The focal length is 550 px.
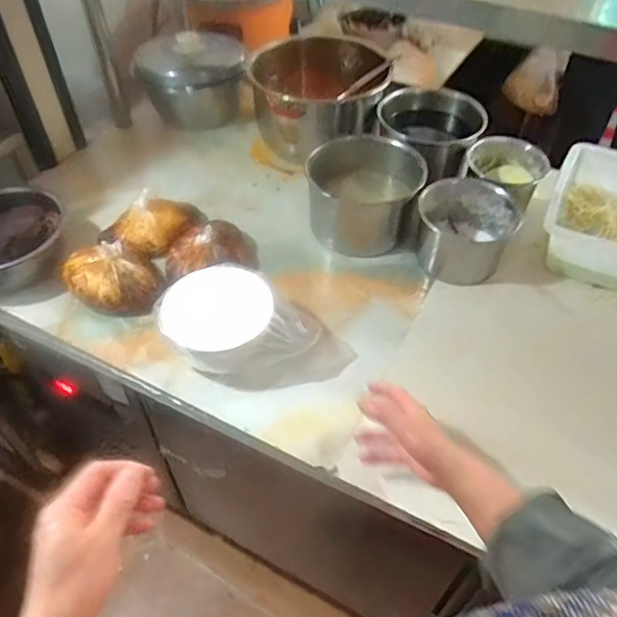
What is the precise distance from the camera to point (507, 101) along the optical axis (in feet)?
6.61

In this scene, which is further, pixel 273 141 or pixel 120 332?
pixel 273 141

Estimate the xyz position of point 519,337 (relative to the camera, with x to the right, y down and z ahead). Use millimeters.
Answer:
(351, 48, 921)

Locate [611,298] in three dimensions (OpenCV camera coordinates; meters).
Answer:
(0.490, -0.017, 0.896)

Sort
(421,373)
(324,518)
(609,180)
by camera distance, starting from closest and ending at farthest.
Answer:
1. (421,373)
2. (609,180)
3. (324,518)

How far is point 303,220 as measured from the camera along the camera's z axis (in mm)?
1036

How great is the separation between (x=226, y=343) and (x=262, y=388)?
0.310 ft

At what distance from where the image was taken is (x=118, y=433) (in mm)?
1119

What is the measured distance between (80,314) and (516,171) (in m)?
0.81

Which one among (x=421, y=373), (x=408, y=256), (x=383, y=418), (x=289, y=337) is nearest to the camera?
(x=383, y=418)

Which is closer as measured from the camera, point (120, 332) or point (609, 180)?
point (120, 332)

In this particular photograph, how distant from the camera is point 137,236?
0.95 meters

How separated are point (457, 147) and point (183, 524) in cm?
116.7

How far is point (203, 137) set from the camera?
123.9cm

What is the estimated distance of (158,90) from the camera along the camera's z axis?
1.19m

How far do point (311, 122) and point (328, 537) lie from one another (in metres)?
0.87

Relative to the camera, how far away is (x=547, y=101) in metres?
1.94

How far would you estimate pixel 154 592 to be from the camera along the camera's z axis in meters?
1.33

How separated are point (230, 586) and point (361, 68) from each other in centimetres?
127.4

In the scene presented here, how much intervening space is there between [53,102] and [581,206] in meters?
1.03

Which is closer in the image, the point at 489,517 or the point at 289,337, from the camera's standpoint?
the point at 489,517

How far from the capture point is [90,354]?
2.709 feet

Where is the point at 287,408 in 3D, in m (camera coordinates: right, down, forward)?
(-0.029, 0.140, 0.777)
